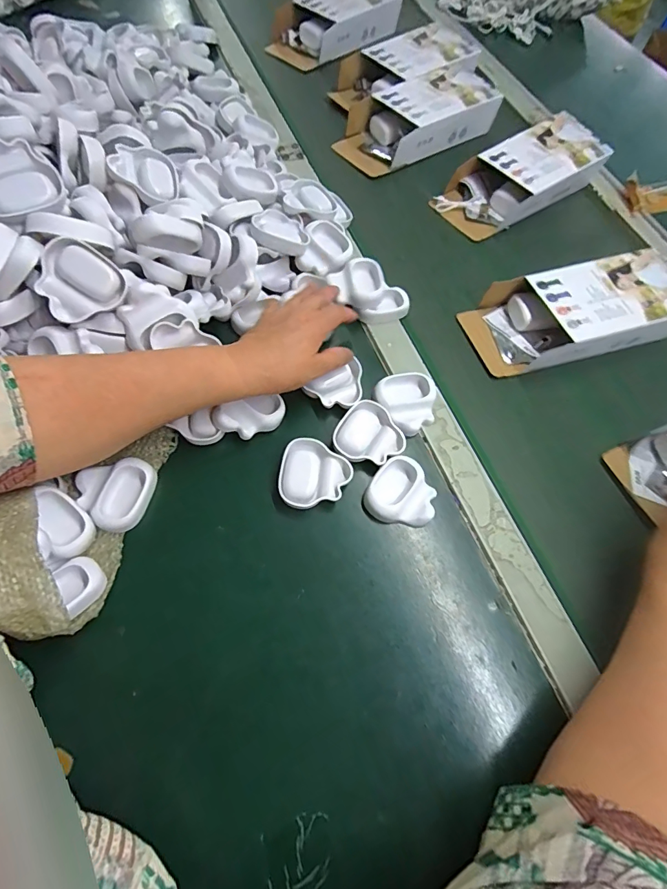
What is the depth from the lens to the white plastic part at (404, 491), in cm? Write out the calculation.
Opposite edges: (363, 495), (436, 495)
Physical size across the view ≈ 6.5 cm
Apparent size = 436 − 363 = 73 px
Focal length ≈ 420 px
Distance = focal length × physical size ÷ apparent size = 420 × 6.5 ÷ 73 = 37.4 cm
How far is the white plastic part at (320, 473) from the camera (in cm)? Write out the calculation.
Opposite edges: (278, 473), (353, 473)
Physical size across the view ≈ 6.7 cm
Apparent size = 353 − 278 = 75 px
Distance = focal length × physical size ÷ apparent size = 420 × 6.7 ÷ 75 = 37.5 cm
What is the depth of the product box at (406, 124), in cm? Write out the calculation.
Opposite edges: (334, 152), (495, 88)
Physical size across the view ≈ 24.6 cm
Apparent size = √((495 − 334)² + (152 − 88)²) = 173 px
Distance = focal length × physical size ÷ apparent size = 420 × 24.6 ÷ 173 = 59.7 cm
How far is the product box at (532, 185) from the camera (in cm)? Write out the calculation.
Opposite edges: (442, 217), (595, 136)
Physical size across the view ≈ 23.7 cm
Apparent size = √((595 − 442)² + (217 − 136)²) = 173 px
Distance = focal length × physical size ÷ apparent size = 420 × 23.7 ÷ 173 = 57.5 cm
